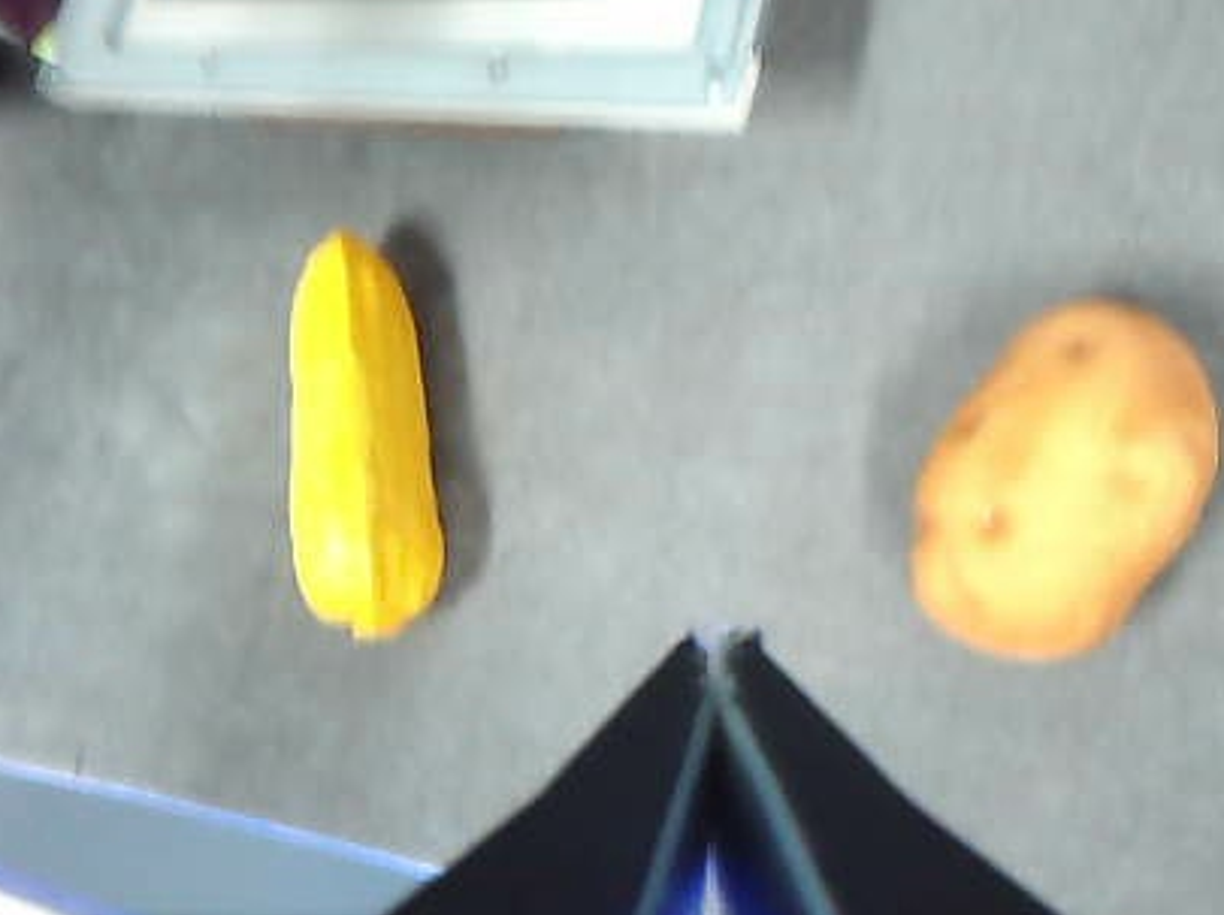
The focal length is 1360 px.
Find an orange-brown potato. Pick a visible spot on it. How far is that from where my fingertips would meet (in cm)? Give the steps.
Where the fingertips would meet: pixel (727, 666), depth ≈ 13.4 cm
Orange-brown potato: pixel (1071, 475), depth ≈ 32.0 cm
Ahead = object depth − fingertip depth = 32.0 − 13.4 = 18.6 cm
Right of the fingertips ≈ 8.1 cm
Down from the fingertips ≈ -0.9 cm
Straight-line distance = √(ahead² + right² + down²) = √(18.6² + 8.1² + (-0.9)²) = 20.3 cm
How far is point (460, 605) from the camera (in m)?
0.449
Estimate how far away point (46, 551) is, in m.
0.529
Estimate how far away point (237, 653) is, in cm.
48.2
